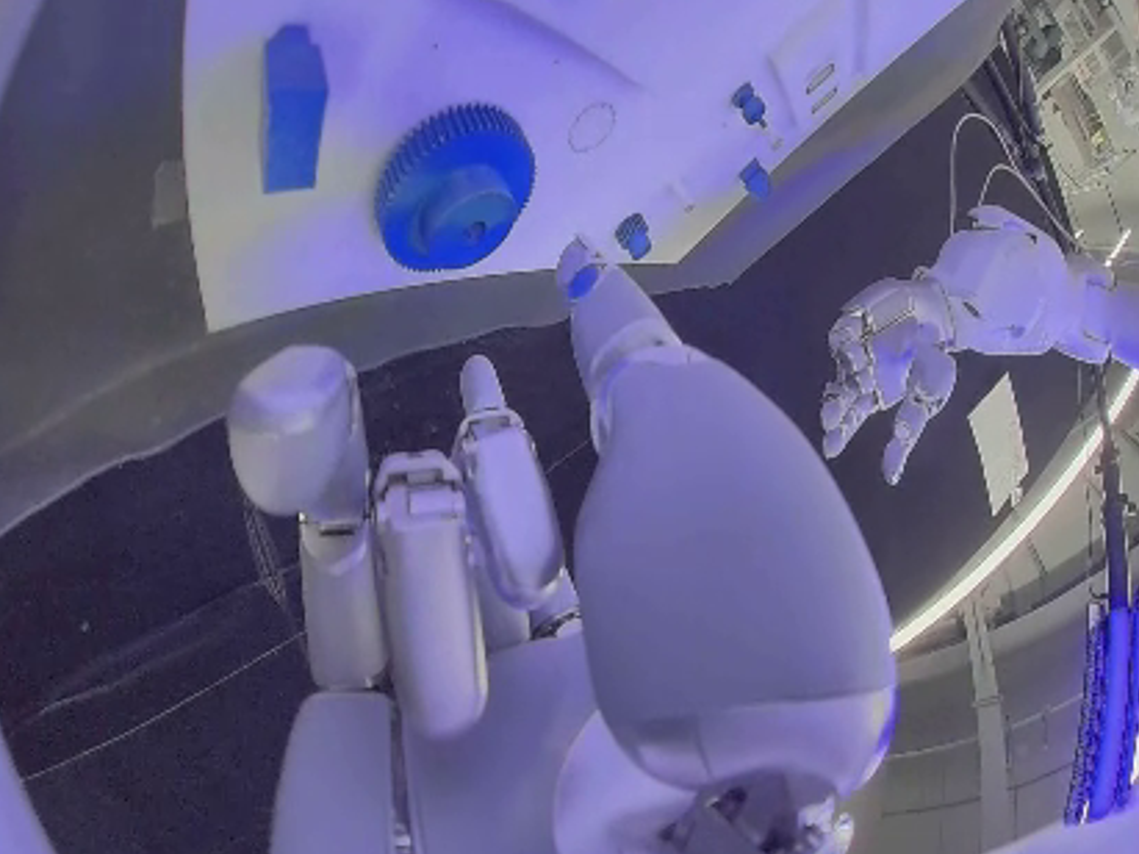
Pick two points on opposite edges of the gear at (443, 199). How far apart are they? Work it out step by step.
Real size ~ 5.6 cm
Edge pixels: (390, 254), (517, 126)
Size in pixels = sqrt((517 - 390)**2 + (254 - 126)**2) = 180 px
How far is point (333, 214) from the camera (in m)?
0.101
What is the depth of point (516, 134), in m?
0.115
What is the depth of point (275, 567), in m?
0.450
